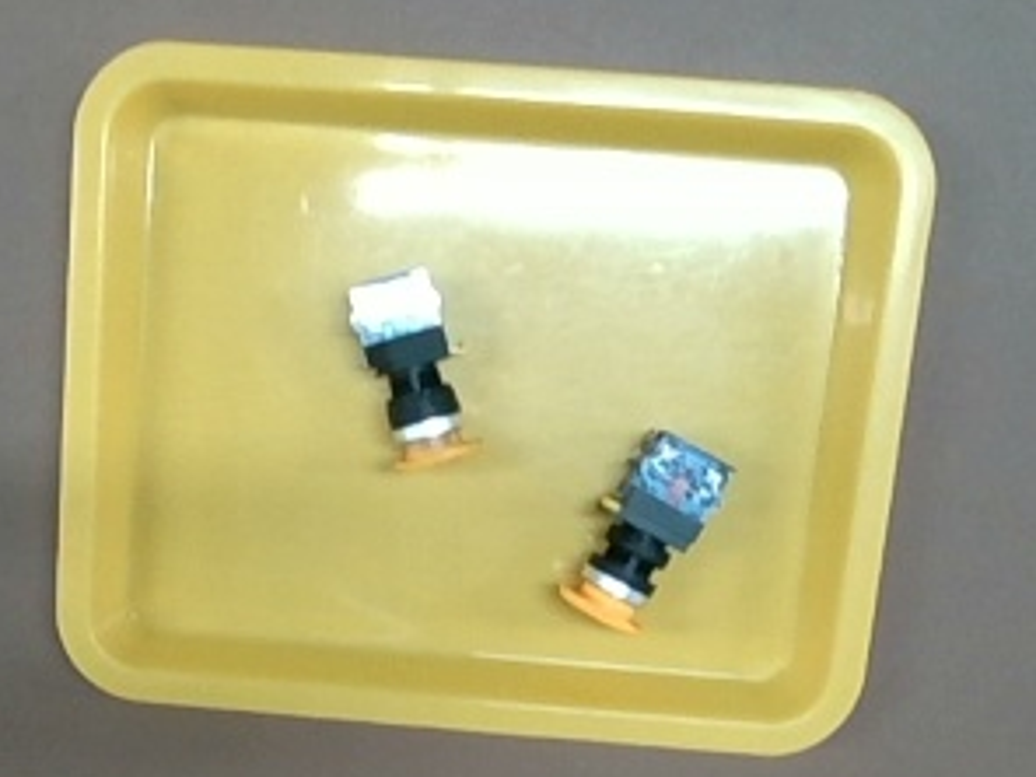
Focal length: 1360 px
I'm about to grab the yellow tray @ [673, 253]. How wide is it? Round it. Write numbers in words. thirty-three centimetres
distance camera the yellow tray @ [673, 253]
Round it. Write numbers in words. fifty-five centimetres
